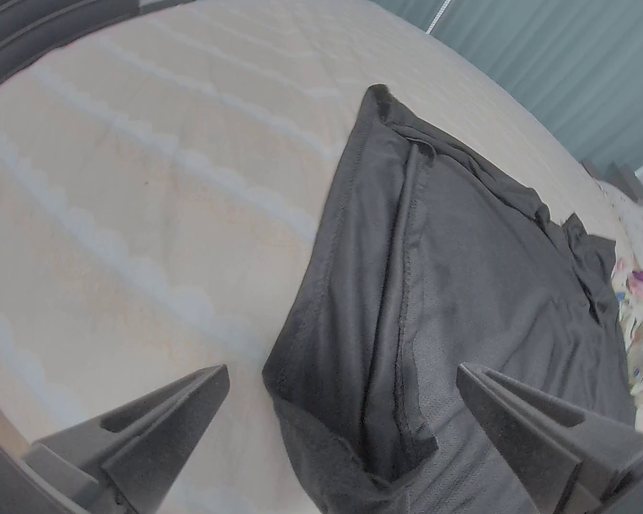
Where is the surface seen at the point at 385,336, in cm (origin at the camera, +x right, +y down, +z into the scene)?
(3.5, 4.4, 13.3)

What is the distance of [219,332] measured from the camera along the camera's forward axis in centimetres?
11.3

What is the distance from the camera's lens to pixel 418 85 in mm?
345

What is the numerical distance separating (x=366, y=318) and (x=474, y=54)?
5.292 ft

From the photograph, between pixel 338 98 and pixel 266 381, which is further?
pixel 338 98

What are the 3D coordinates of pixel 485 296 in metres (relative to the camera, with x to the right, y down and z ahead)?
(0.127, 0.032, 0.169)

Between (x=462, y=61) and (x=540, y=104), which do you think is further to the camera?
(x=540, y=104)

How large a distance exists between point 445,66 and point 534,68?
1.005 metres

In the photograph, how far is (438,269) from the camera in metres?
0.166

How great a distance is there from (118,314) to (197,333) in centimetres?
4.0

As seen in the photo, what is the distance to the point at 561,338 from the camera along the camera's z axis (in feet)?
0.596

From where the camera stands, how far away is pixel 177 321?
109mm

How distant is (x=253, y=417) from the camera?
0.331 ft

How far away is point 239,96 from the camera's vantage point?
0.193 metres

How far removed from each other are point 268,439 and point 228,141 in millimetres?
184

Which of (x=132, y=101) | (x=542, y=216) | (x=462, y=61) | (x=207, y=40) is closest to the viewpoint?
(x=132, y=101)

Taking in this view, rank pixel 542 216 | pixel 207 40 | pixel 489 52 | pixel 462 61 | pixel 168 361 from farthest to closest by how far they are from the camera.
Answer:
pixel 489 52, pixel 462 61, pixel 542 216, pixel 207 40, pixel 168 361

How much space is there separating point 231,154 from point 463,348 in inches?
8.04

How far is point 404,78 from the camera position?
341 millimetres

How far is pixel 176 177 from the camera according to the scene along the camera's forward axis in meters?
0.140

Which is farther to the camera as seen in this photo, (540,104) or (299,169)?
(540,104)

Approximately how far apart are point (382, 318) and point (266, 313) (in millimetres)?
65

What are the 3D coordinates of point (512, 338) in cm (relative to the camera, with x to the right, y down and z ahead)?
(15.1, 6.7, 16.0)
